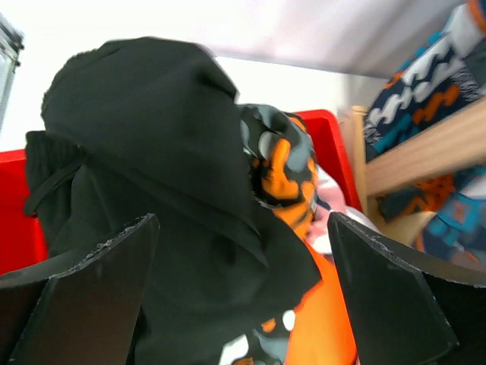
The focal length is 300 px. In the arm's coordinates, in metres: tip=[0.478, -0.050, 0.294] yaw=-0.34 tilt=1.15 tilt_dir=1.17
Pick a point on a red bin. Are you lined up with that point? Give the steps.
Red bin: pixel (15, 198)
Going straight down, the gripper lands at: (223, 232)
Gap right in the image ≈ -0.233 m
Gap up in the image ≈ 0.056 m
Image right, in the arm's axes = (cos(yaw), sin(yaw)) = (cos(-0.34), sin(-0.34)) = (0.943, -0.333)
Image up, in the arm's axes = (-sin(yaw), cos(yaw)) = (0.333, 0.943)
Move = gap right * image right + gap up * image up = -0.233 * (0.943, -0.333) + 0.056 * (0.333, 0.943) = (-0.201, 0.130) m
New position = tip + move = (0.478, -0.050) + (-0.201, 0.130) = (0.277, 0.080) m
Length of the move = sqrt((-0.201)^2 + 0.130^2) = 0.239 m
Lined up (within 0.02 m)? 0.239 >= 0.02, so no
